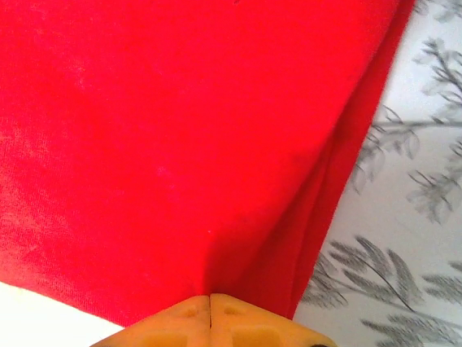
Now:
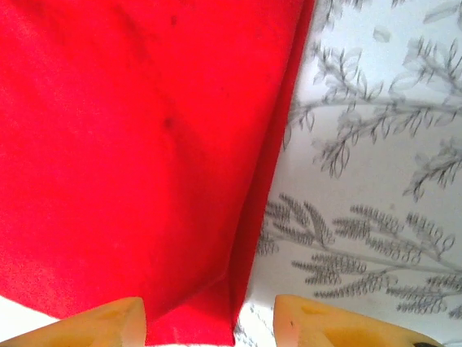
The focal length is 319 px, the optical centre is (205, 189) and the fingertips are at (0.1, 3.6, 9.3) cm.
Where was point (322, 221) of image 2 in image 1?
[410, 276]
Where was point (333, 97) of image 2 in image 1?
[451, 117]
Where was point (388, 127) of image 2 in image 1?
out of view
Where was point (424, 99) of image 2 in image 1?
out of view
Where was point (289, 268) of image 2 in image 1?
[359, 327]
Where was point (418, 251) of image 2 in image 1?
out of view
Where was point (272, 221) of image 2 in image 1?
[343, 267]
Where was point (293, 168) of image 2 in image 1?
[381, 205]
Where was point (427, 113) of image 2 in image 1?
out of view
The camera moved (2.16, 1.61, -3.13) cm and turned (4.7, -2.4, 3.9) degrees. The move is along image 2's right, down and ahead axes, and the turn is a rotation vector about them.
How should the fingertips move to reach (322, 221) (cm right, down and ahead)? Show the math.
Match in image 1: (410, 276)
Lens distortion: small
With the camera's turn undone = (410, 276) rotated by (-4.7, 2.4, -3.9) degrees = (442, 292)
Shift in x = 442 - 322 = 120 px
Pixels from centre = 442 - 205 = 237 px
Depth = (focal length · move right - pixels from centre · move ahead) / shift = (319 · 2.16 - 237 · (-3.13)) / 120 = (689.04 - (-741.81)) / 120 = 1430.85 / 120 = 11.9 cm
Right of the camera = (x - centre x) · depth / focal length = (322 - 205) · 11.9 / 319 = 4.4 cm
Down from the camera = (y - centre y) · depth / focal length = (221 - 189) · 11.9 / 319 = 1.2 cm
From the fingertips = (right, down, depth) - fingertips = (4.4, 1.2, 11.9) - (0.1, 3.6, 9.3) = (4.3, -2.4, 2.6) cm
Between the fingers? no
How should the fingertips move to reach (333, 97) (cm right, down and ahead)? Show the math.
Match in image 1: (451, 117)
Lens distortion: small
With the camera's turn undone = (451, 117) rotated by (-4.7, 2.4, -3.9) degrees = (464, 125)
Shift in x = 464 - 333 = 131 px
Pixels from centre = 464 - 205 = 259 px
Depth = (focal length · move right - pixels from centre · move ahead) / shift = (319 · 2.16 - 259 · (-3.13)) / 131 = (689.04 - (-810.67)) / 131 = 1499.71 / 131 = 11.4 cm
Right of the camera = (x - centre x) · depth / focal length = (333 - 205) · 11.4 / 319 = 4.6 cm
Down from the camera = (y - centre y) · depth / focal length = (97 - 189) · 11.4 / 319 = -3.3 cm
From the fingertips = (right, down, depth) - fingertips = (4.6, -3.3, 11.4) - (0.1, 3.6, 9.3) = (4.5, -6.9, 2.1) cm
Between the fingers? no
